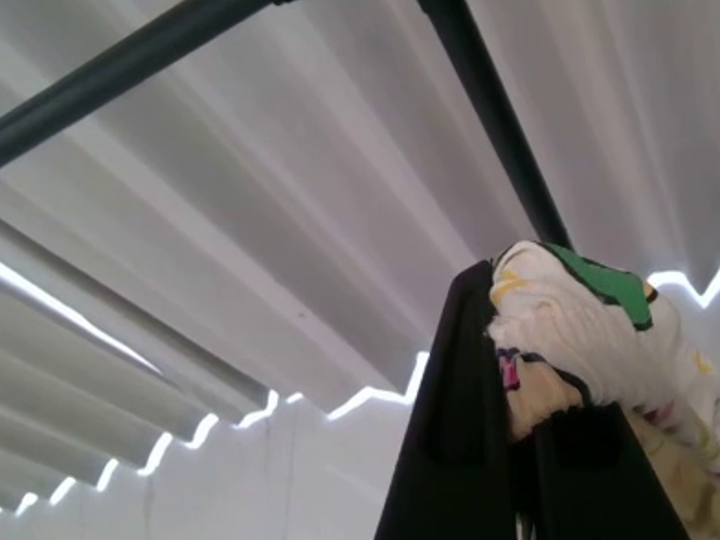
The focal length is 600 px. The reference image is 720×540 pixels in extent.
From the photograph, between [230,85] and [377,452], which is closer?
[230,85]

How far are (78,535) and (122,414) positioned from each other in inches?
16.88

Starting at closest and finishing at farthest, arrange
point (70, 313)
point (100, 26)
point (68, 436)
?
point (100, 26)
point (70, 313)
point (68, 436)

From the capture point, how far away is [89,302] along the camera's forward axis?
1356 mm

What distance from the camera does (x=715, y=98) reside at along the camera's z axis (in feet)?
3.060

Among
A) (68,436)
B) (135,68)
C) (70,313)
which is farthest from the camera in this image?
(68,436)

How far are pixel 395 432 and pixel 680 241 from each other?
77.8 centimetres

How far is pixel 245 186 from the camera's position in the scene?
1.098 metres

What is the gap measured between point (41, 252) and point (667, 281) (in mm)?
1289

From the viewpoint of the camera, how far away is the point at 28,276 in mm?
1295

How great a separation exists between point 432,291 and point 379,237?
202mm

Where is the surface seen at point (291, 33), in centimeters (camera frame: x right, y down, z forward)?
(-9.4, -33.7, 89.0)

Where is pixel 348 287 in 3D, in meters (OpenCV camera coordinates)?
(-0.021, 0.039, 1.309)

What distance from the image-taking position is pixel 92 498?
1.874 metres

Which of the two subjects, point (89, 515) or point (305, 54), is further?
point (89, 515)

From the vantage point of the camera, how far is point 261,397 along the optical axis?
5.487 ft

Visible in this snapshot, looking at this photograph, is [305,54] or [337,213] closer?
[305,54]

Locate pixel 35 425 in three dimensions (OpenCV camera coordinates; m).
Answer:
(-0.863, 0.422, 1.720)

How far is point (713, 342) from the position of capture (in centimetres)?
114.7

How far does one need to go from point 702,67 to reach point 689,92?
45mm

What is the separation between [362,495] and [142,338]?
2.061 feet

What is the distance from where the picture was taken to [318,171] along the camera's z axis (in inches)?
42.28

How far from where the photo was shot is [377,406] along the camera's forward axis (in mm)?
1516
